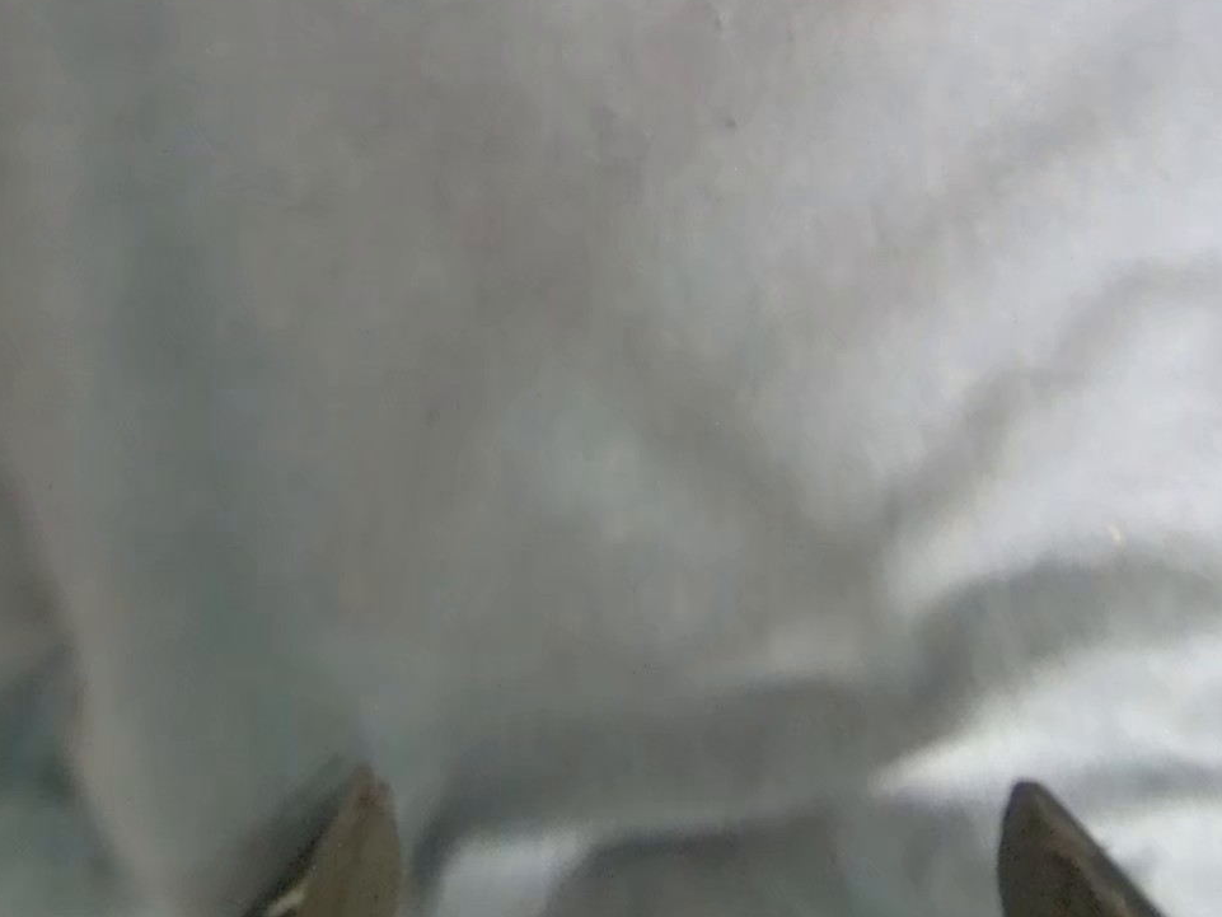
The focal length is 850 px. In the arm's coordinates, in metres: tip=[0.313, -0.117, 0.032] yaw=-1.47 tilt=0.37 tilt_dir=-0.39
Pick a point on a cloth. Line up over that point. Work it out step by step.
Cloth: at (800, 218)
Going straight down, the gripper lands at: (664, 725)
Offset right in the picture ≈ 0.016 m
Offset up in the picture ≈ 0.062 m
Picture right, in the arm's axes = (cos(yaw), sin(yaw)) = (cos(-1.47), sin(-1.47)) = (0.101, -0.995)
Picture up, in the arm's axes = (-sin(yaw), cos(yaw)) = (0.995, 0.101)
Move = offset right × picture right + offset up × picture up = 0.016 × (0.101, -0.995) + 0.062 × (0.995, 0.101) = (0.063, -0.010) m
Goal = tip + move = (0.313, -0.117) + (0.063, -0.010) = (0.376, -0.127) m
Distance to move = √(0.063² + (-0.010)²) = 0.064 m
Lined up before moving (within 0.02 m)? 0.064 ≥ 0.02, so no
